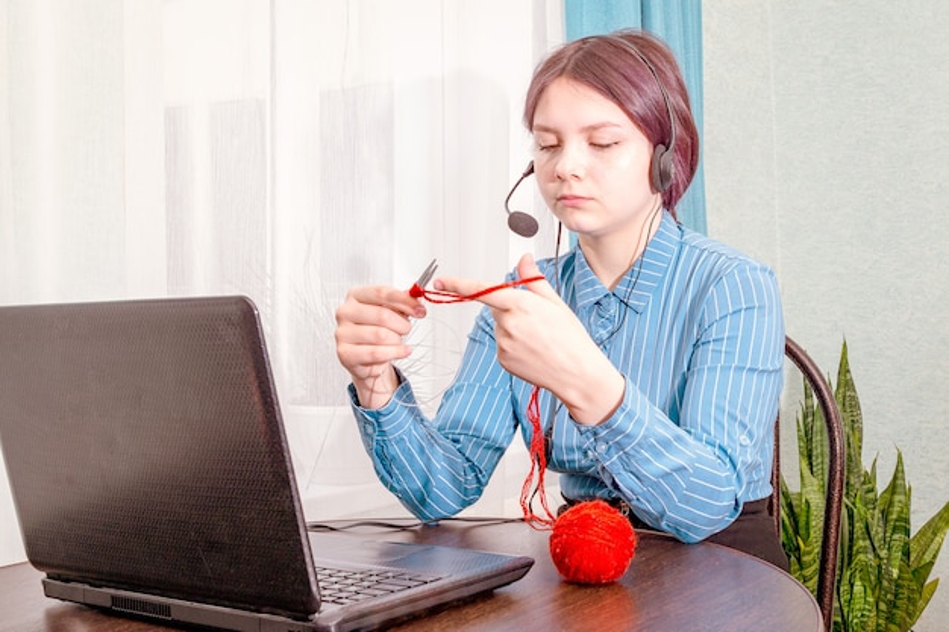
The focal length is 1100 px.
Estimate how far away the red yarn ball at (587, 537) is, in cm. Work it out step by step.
Edges: (549, 542), (637, 542)
True span ≈ 7.5 cm
Span in the image = 637 − 549 = 88 px
Depth = focal length × true span ÷ span in the image = 1100 × 7.5 ÷ 88 = 93.8 cm
